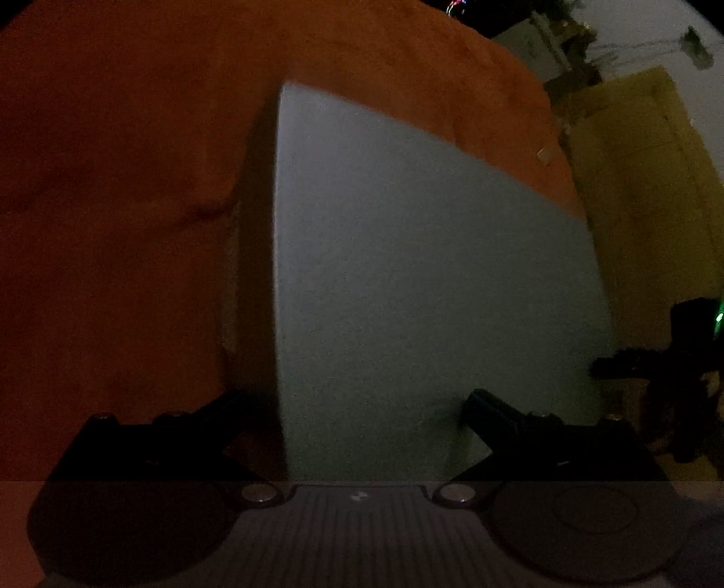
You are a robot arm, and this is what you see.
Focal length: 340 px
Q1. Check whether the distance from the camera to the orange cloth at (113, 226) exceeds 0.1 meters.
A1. Yes

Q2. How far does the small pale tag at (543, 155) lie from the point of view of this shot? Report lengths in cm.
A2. 65.6 centimeters

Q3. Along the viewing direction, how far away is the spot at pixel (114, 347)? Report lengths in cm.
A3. 18.5 centimeters

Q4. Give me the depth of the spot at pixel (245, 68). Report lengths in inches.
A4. 10.7 inches

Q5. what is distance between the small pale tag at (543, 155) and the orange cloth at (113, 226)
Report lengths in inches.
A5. 32.5 inches

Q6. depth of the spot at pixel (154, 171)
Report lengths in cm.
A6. 21.5 centimeters

